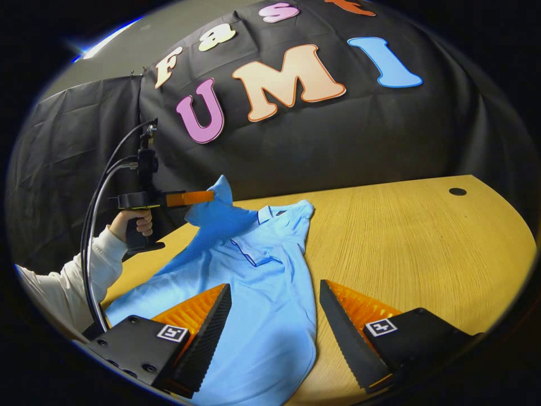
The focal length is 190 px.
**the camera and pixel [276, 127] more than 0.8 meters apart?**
Nope.

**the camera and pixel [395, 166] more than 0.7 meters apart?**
Nope.

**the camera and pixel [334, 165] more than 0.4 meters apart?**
Yep.

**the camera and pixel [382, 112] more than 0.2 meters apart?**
Yep.

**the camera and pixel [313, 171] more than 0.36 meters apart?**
Yep.

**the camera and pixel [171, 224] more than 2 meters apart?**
Nope.

